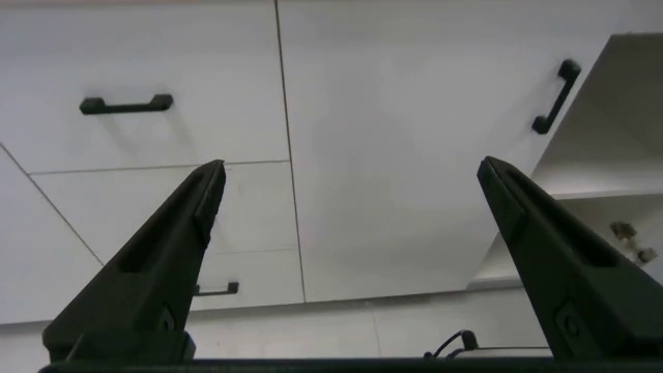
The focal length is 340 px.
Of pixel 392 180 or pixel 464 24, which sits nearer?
pixel 464 24

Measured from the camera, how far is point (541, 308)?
0.304 ft

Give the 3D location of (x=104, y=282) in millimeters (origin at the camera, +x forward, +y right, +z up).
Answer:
(76, -50, -21)

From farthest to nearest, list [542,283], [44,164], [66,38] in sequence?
1. [44,164]
2. [66,38]
3. [542,283]

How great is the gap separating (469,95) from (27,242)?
0.738m

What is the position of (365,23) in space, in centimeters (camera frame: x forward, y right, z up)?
(36.3, 3.8, 17.8)

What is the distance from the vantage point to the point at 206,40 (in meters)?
0.365

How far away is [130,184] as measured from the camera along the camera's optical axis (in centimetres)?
49.8

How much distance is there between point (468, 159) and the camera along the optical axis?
20.15 inches

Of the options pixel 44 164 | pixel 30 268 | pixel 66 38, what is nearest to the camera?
pixel 66 38

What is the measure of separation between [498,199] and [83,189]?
0.572 metres

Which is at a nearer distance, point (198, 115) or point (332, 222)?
point (198, 115)

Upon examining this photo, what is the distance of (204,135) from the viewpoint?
0.447 m

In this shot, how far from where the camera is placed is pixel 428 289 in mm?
772

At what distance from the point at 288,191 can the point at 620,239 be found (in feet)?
2.583

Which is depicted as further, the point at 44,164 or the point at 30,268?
the point at 30,268

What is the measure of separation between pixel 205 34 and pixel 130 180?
0.842 feet

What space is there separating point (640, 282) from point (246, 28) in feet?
1.233

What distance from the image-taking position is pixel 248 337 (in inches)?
31.74

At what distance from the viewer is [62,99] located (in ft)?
1.327

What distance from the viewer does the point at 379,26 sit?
36.6 cm

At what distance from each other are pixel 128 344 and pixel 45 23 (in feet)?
1.394

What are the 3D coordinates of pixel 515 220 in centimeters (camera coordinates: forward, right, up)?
(10.2, 5.6, -0.9)
